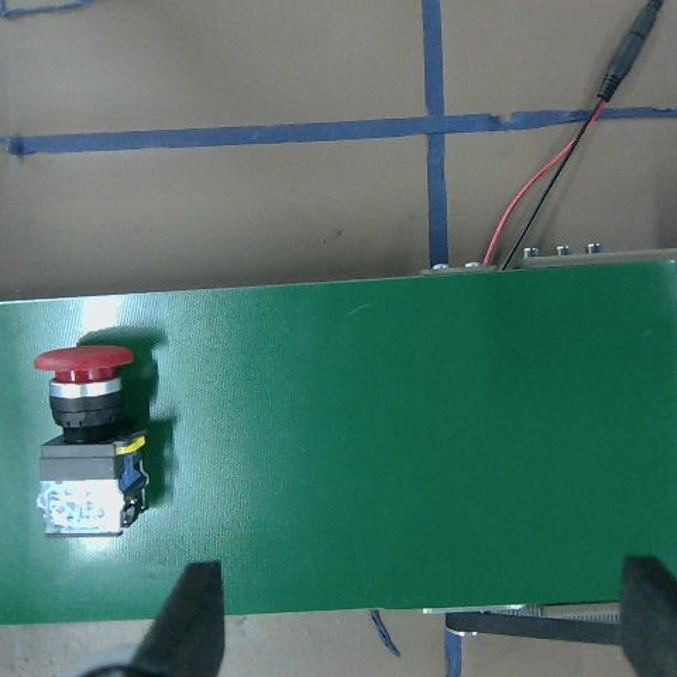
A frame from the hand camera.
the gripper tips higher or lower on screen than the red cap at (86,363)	lower
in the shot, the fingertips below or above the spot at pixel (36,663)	above
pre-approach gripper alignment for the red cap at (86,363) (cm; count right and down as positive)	-13.4, -3.3
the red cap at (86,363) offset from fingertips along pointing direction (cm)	12.7
